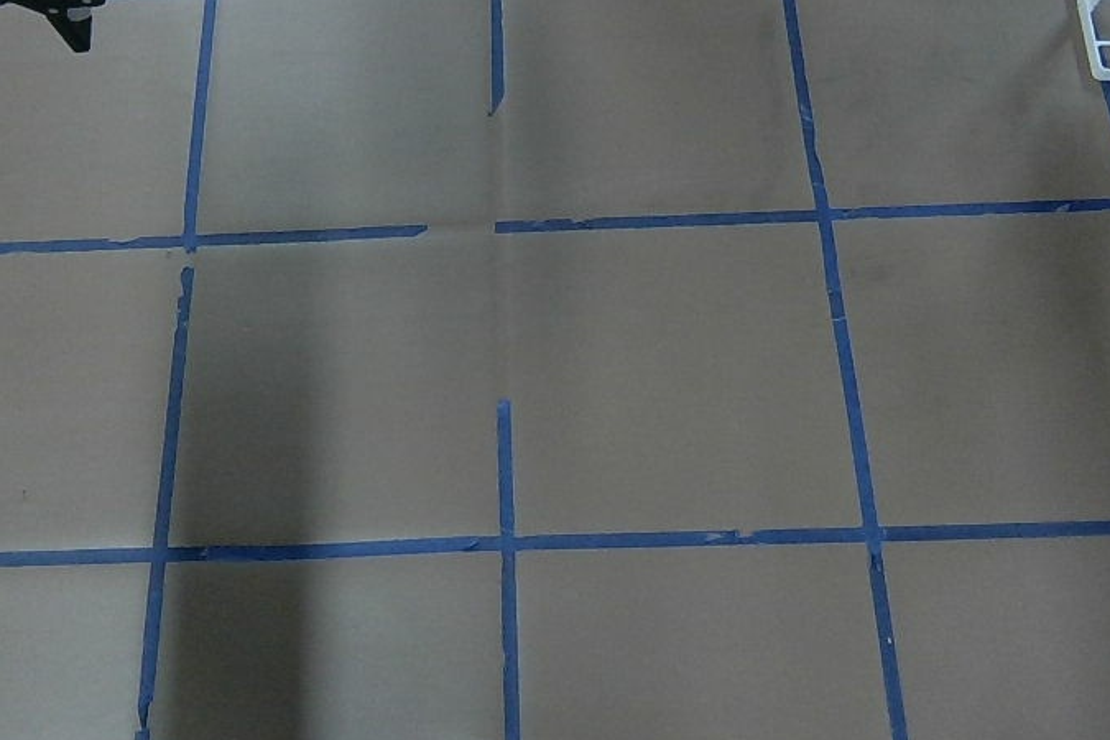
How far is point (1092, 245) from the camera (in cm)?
85.4
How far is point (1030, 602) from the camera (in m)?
0.75
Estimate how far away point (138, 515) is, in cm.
80.7
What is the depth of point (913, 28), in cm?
94.0
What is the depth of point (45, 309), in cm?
87.5
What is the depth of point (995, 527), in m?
0.77
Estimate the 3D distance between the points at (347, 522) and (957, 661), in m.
0.41
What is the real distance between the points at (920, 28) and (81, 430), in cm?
72.8
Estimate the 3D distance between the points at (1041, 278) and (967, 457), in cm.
15.1
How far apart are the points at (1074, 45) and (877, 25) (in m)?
0.15
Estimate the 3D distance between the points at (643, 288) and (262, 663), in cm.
37.6
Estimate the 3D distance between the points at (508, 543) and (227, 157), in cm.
38.0
